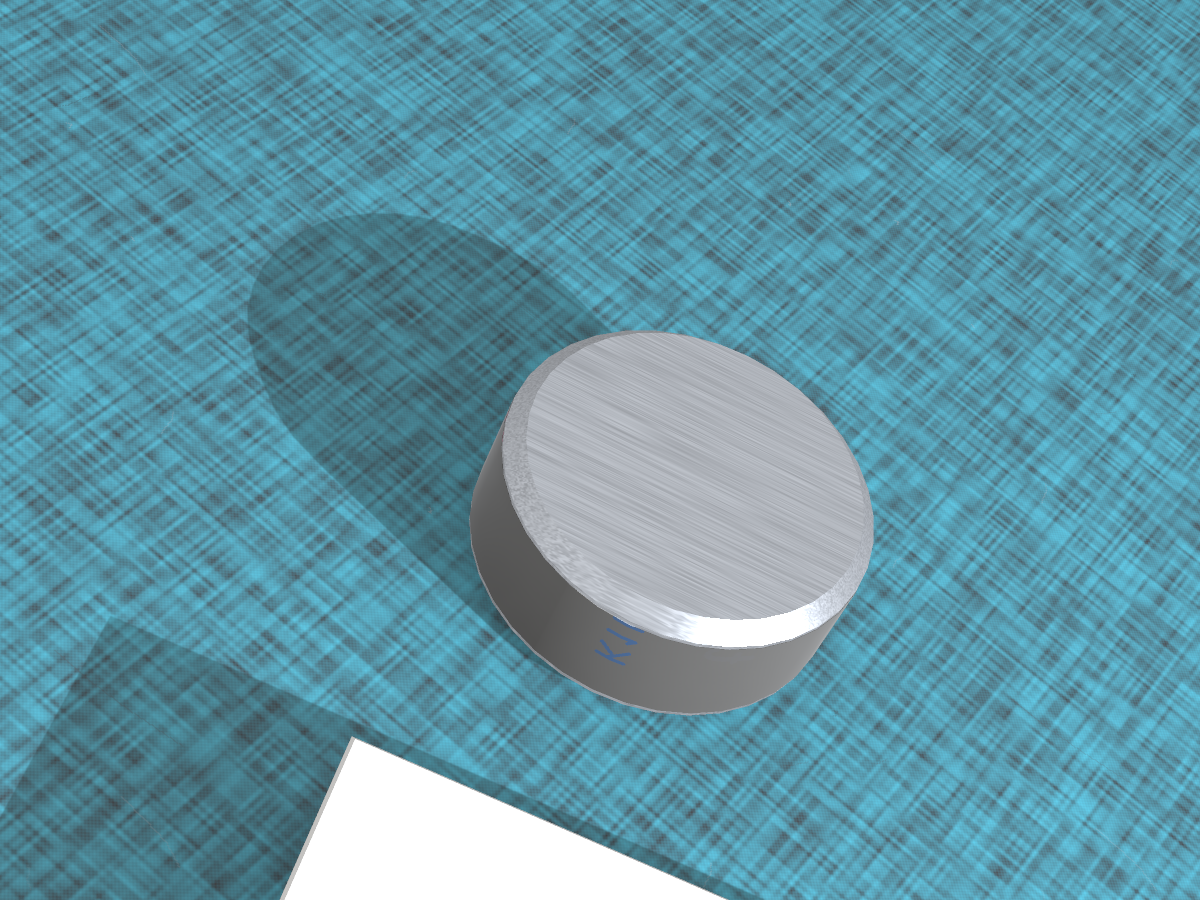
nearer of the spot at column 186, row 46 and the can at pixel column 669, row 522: the can at pixel column 669, row 522
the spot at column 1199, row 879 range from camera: 56 centimetres
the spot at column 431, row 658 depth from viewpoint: 53 centimetres
